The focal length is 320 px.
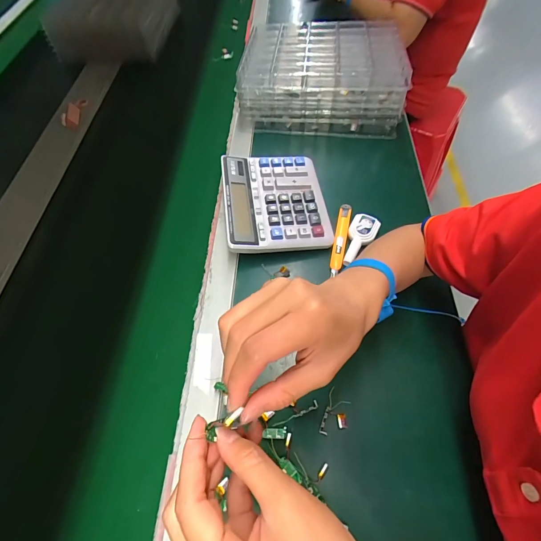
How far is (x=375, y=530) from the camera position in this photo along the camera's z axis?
1.023 ft

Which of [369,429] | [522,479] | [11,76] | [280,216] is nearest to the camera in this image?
[522,479]

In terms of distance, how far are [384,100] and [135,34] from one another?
1.939ft

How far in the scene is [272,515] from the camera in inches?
6.56

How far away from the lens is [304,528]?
0.17 meters

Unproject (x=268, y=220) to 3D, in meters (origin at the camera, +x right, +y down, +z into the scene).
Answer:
(-0.004, -0.074, 0.477)

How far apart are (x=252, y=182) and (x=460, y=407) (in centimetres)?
41.1

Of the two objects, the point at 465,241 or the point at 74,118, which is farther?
the point at 74,118

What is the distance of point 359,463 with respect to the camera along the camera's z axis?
1.125ft

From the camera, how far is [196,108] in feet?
3.23

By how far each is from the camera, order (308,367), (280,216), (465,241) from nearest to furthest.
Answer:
(308,367) < (465,241) < (280,216)

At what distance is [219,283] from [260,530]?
327 mm

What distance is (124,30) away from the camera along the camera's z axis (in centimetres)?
73.3

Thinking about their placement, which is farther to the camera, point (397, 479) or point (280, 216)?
point (280, 216)

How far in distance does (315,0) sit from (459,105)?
0.55m

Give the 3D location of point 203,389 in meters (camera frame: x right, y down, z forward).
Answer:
(-0.079, 0.142, 0.386)

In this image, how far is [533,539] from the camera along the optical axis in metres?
0.23

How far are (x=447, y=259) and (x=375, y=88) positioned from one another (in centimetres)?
36.3

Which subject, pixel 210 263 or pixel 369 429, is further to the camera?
pixel 210 263

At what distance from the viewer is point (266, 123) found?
1.991ft

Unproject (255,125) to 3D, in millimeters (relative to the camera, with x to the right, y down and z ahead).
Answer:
(-29, -275, 612)

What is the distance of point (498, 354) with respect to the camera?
0.898 feet

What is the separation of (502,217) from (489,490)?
0.24m
